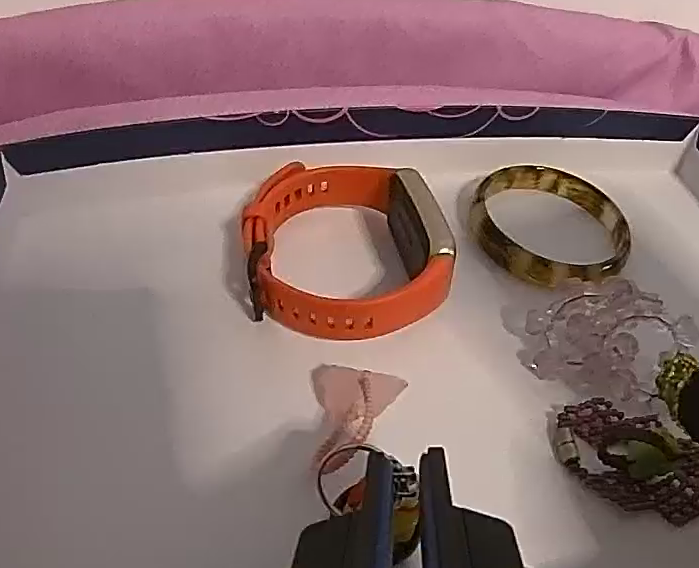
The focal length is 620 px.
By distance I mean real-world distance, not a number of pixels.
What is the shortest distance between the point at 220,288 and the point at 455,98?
0.389ft

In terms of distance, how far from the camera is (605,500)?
0.15 metres

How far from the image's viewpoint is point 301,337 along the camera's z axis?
0.18 m

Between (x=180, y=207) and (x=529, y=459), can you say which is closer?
(x=529, y=459)

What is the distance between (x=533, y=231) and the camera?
8.58 inches

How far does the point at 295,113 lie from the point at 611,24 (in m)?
0.20

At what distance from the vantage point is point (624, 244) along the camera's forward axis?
208 mm

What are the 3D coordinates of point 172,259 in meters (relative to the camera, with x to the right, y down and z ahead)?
(-0.057, -0.008, 0.193)

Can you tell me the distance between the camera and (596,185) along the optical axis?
24.3 centimetres

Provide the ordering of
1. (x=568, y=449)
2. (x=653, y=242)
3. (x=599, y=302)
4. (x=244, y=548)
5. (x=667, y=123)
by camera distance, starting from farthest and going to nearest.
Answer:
(x=667, y=123) → (x=653, y=242) → (x=599, y=302) → (x=568, y=449) → (x=244, y=548)

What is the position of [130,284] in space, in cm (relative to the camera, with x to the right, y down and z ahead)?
(-6.9, 0.0, 18.4)

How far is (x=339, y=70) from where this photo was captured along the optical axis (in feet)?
0.92

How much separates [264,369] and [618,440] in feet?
0.33

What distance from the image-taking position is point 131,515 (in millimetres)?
136

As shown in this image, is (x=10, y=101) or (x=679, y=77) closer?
(x=10, y=101)

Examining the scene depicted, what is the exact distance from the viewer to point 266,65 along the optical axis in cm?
27.3

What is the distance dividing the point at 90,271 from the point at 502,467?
5.45 inches

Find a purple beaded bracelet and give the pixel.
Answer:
(664,462)
